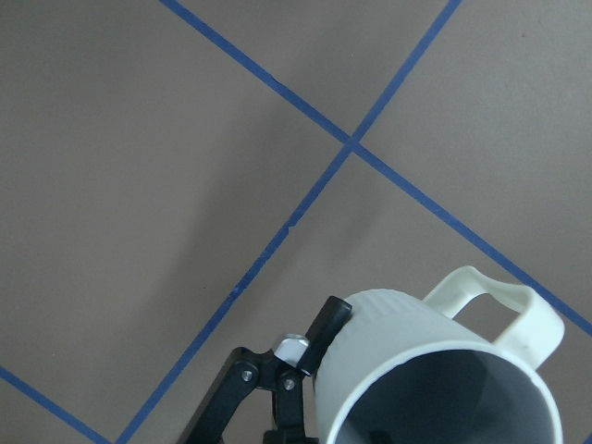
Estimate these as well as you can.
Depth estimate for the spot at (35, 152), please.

16.4 inches or so.

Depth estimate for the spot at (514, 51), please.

16.6 inches or so.

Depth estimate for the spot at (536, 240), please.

17.1 inches or so.

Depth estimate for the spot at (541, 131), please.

16.8 inches or so.

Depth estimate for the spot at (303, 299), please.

17.1 inches or so.

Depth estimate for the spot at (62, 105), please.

16.3 inches or so.

